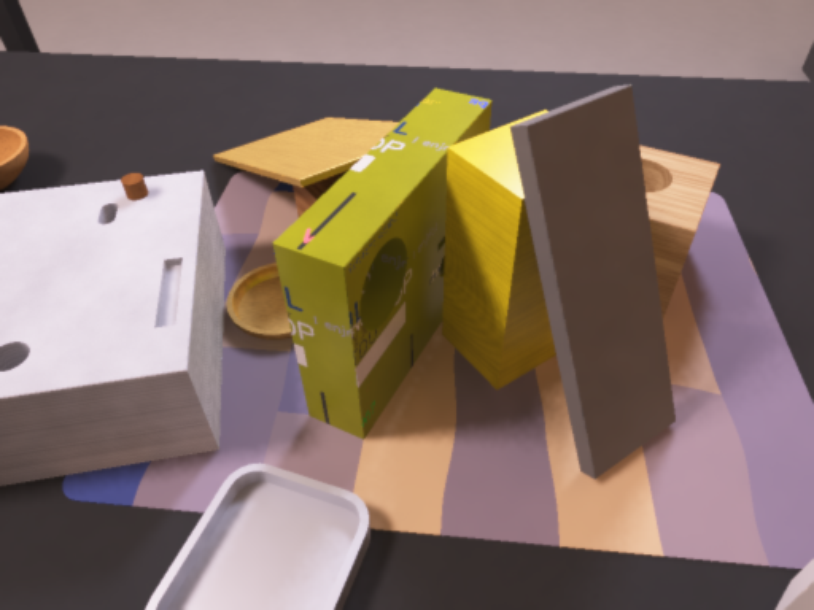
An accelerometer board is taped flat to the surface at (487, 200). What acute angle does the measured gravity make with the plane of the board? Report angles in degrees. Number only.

0

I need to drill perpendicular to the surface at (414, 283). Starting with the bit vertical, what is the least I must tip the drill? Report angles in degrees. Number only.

90

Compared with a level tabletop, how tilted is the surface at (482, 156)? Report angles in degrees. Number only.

0

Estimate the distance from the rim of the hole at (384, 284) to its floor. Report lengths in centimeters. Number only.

2.0

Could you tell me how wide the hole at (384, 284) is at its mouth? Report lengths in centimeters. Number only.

5.1

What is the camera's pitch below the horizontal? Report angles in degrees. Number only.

44

